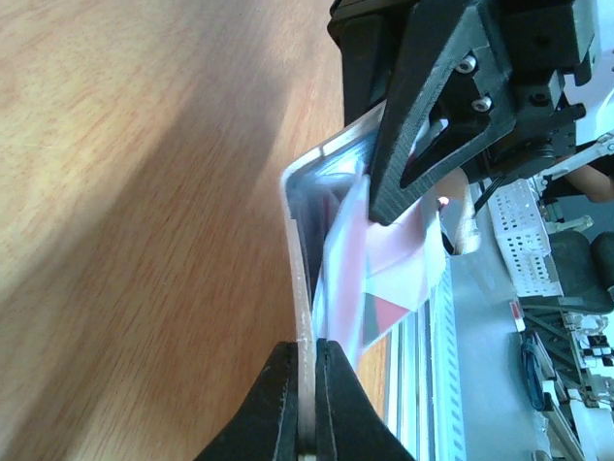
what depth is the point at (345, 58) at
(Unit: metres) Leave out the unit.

0.155

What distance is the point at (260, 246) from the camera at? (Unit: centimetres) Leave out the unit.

18.0

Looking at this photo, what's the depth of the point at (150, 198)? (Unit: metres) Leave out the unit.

0.137

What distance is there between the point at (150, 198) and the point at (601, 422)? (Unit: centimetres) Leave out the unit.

109.5

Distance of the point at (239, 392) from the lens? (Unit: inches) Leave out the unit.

5.7

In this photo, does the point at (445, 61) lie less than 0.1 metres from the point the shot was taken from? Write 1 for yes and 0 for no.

0

